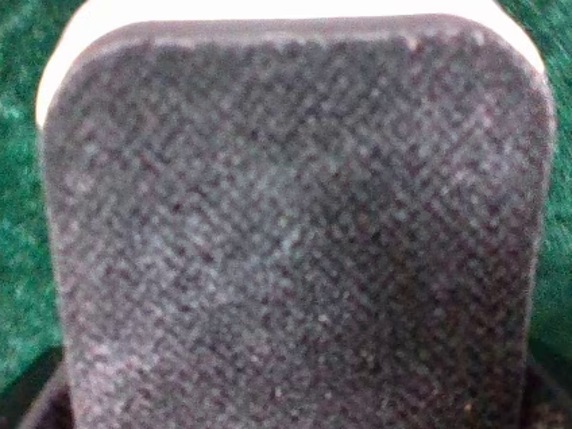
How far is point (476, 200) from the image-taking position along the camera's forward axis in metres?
0.082

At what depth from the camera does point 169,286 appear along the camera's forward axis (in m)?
0.084

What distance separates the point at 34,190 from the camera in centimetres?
16.3

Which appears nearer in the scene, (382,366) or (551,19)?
(382,366)

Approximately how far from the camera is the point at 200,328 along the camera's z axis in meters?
0.086

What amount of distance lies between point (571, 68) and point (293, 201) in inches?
4.02

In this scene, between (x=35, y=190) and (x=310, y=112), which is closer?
(x=310, y=112)

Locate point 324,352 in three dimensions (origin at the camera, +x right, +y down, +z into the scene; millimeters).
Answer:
(4, 15, 88)

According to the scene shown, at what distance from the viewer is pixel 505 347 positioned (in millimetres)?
90

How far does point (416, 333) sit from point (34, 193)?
100mm

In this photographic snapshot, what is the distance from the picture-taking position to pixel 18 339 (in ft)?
0.577

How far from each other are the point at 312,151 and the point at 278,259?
0.012 meters

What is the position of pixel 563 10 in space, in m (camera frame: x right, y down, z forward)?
(0.053, -0.039, 0.158)

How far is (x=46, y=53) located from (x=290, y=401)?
92 mm

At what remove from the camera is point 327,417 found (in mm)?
91

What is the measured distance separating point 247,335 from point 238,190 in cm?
1.6

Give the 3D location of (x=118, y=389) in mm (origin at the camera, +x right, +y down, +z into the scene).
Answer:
(-18, 19, 88)

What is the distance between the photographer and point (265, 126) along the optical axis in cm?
7.8

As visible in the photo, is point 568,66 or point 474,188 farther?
point 568,66

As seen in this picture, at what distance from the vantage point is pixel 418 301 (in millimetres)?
86

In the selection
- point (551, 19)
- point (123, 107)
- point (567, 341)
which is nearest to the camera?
point (123, 107)

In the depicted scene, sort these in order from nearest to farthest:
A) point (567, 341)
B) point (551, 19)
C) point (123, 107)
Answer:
point (123, 107) → point (551, 19) → point (567, 341)
